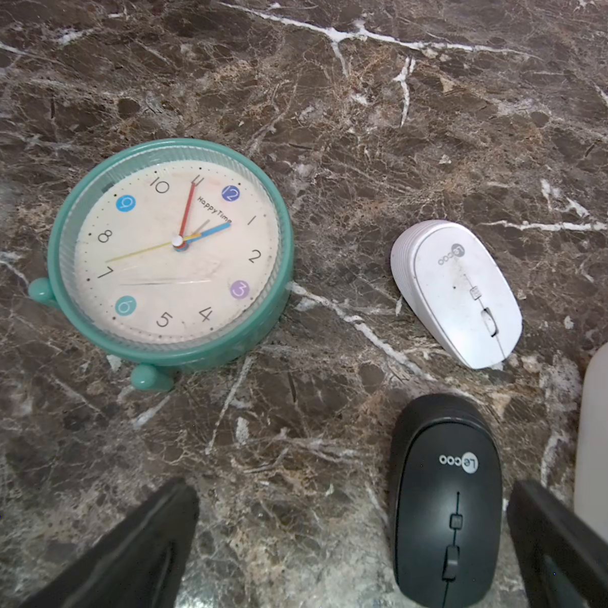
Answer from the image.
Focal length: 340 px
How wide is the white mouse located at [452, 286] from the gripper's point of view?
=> 0.059 m.
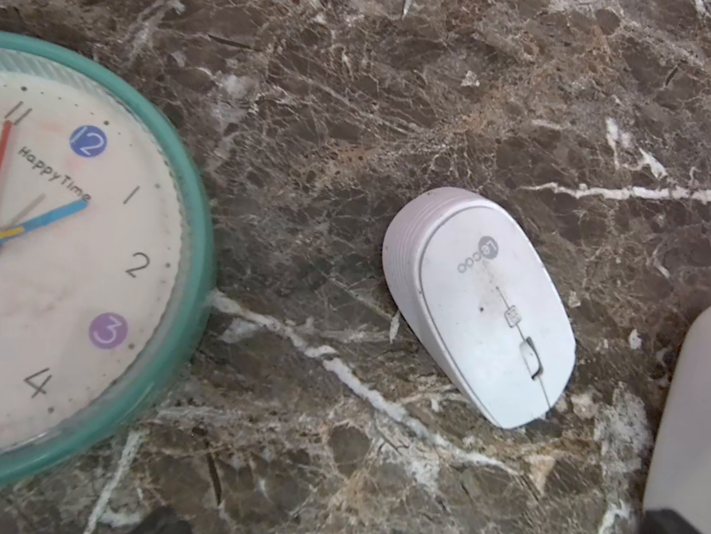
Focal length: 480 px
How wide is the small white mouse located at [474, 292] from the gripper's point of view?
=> 0.058 m.
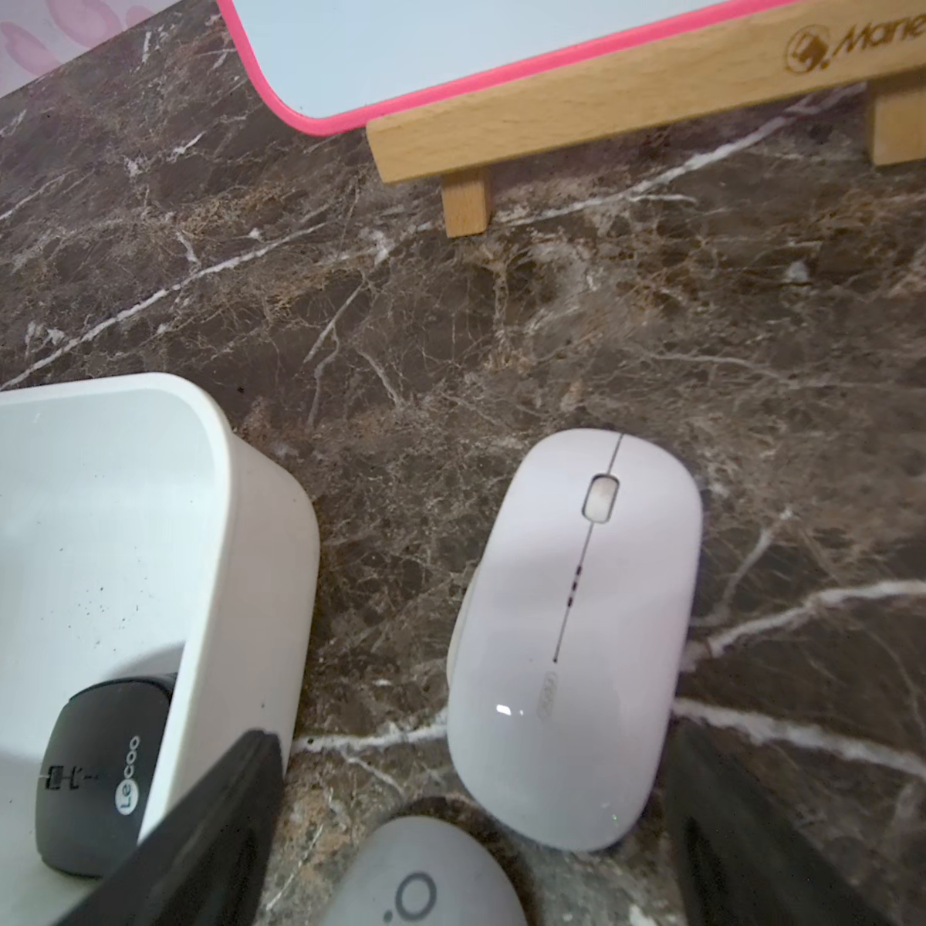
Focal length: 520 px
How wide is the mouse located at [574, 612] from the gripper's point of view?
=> 0.060 m.
